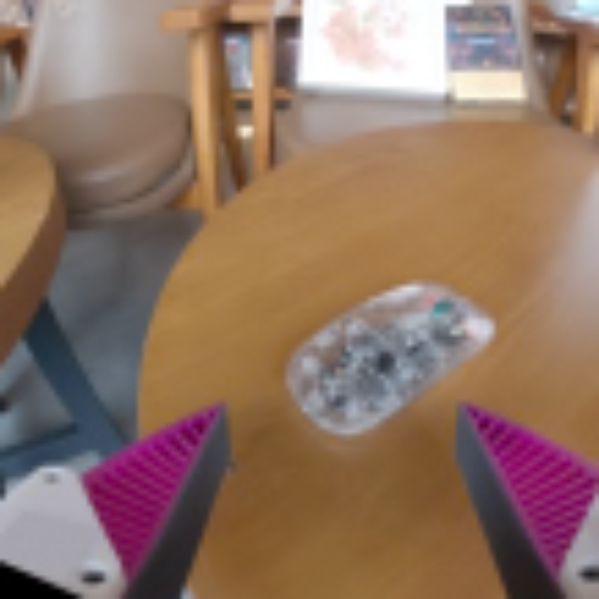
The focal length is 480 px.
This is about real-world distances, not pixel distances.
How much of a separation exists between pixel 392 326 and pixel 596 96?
2.422 ft

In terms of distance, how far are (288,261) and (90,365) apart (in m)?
0.84

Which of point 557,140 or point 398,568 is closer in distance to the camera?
point 398,568

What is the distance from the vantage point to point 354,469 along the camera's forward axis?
0.21m

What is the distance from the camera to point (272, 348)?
26.9 centimetres

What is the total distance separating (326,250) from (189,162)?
0.57m

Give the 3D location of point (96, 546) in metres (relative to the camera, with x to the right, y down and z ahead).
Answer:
(-0.042, 0.051, 0.081)

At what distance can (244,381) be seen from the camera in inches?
9.95

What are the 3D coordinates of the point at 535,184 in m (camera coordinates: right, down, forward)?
(0.218, -0.102, 0.397)

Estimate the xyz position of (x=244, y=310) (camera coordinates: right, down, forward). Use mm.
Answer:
(-34, 7, 293)

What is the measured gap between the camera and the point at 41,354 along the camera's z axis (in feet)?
1.87

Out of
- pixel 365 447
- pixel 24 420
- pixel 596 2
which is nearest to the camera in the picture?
pixel 365 447

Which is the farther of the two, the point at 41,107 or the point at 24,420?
the point at 41,107

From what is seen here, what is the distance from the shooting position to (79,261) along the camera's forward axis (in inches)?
51.30

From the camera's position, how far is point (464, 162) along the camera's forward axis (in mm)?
431

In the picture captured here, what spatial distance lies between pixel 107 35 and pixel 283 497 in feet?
3.50

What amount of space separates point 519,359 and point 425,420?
0.228ft

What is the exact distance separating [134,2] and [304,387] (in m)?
1.02

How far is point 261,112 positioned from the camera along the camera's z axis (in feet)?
2.62

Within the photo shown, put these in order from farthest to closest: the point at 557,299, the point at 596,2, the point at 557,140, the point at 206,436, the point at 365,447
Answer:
the point at 596,2, the point at 557,140, the point at 557,299, the point at 365,447, the point at 206,436

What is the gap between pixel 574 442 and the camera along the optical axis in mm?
206

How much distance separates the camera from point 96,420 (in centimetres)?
67.3

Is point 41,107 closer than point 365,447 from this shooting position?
No
